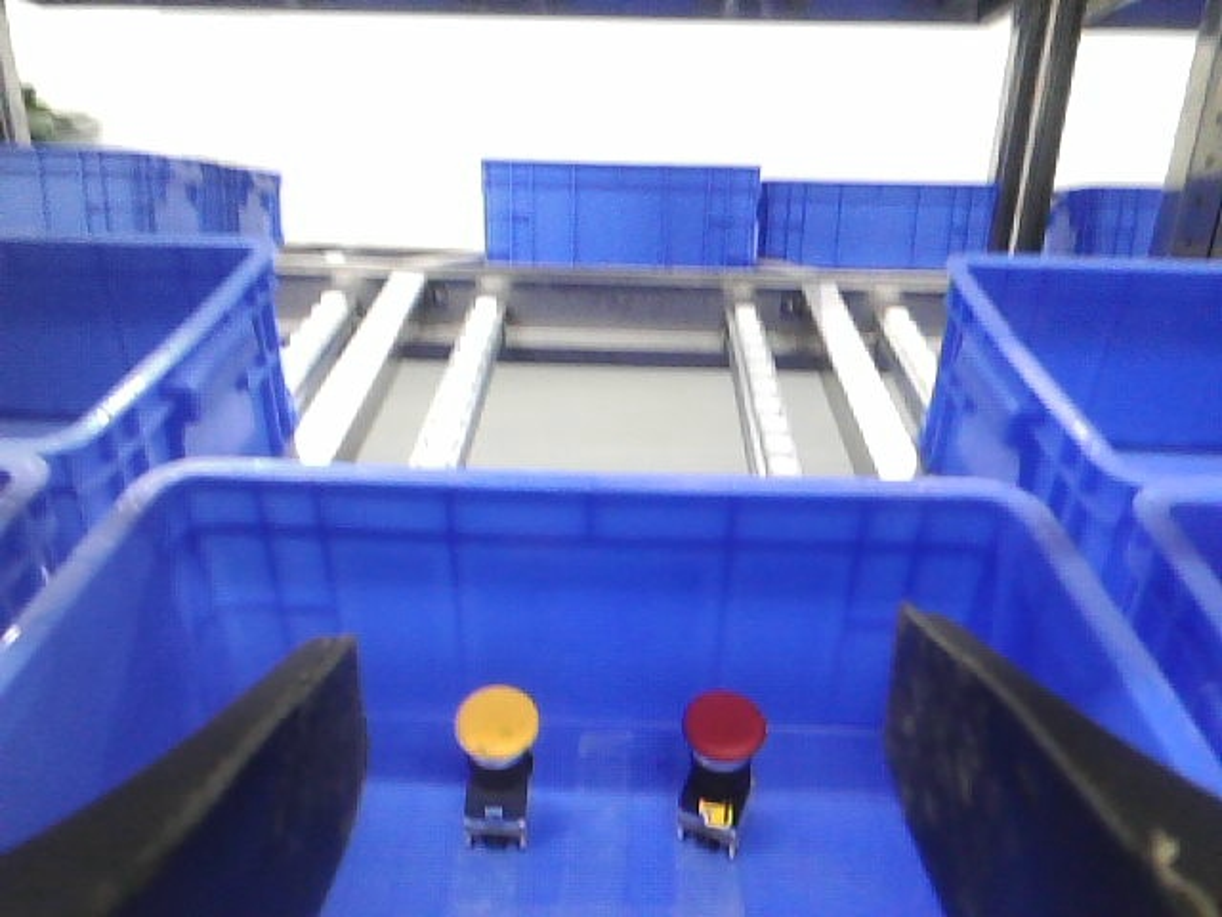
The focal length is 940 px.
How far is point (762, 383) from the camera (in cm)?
95.7
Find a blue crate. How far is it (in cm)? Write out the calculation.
Pixel: (569, 214)
Opposite edges: (486, 211), (755, 219)
Size in the image = sqrt((755 - 486)**2 + (219 - 211)**2) = 269 px
Real size ~ 42.1 cm
Distance = focal length * real size / size in the image = 940 * 42.1 / 269 = 147.1 cm
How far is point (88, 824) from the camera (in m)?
0.075
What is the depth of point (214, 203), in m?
1.726
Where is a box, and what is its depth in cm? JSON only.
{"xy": [825, 224], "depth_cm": 180.5}
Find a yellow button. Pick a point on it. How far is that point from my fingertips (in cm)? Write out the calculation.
Where the fingertips would meet: at (629, 694), depth ~ 11.7 cm
Yellow button: at (499, 715), depth ~ 44.0 cm
Ahead = object depth - fingertip depth = 44.0 - 11.7 = 32.3 cm
Right of the fingertips ~ -5.2 cm
Down from the fingertips ~ 9.8 cm
Straight-line distance = sqrt(ahead**2 + right**2 + down**2) = sqrt(32.3**2 + (-5.2)**2 + 9.8**2) = 34.2 cm
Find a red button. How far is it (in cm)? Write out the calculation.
Pixel: (722, 725)
Opposite edges: (684, 725), (764, 725)
Size in the image = 764 - 684 = 80 px
Real size ~ 3.7 cm
Distance = focal length * real size / size in the image = 940 * 3.7 / 80 = 43.5 cm
